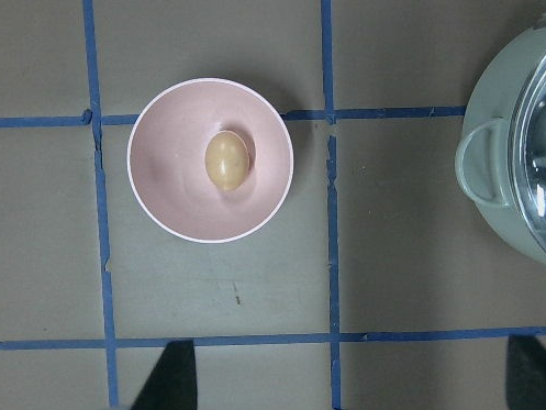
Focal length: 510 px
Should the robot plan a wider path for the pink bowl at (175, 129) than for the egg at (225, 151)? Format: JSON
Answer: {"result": "yes"}
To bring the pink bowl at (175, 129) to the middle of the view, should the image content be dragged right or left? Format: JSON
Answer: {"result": "right"}
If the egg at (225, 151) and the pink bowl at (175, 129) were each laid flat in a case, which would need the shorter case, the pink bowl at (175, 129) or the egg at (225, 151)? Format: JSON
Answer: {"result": "the egg"}
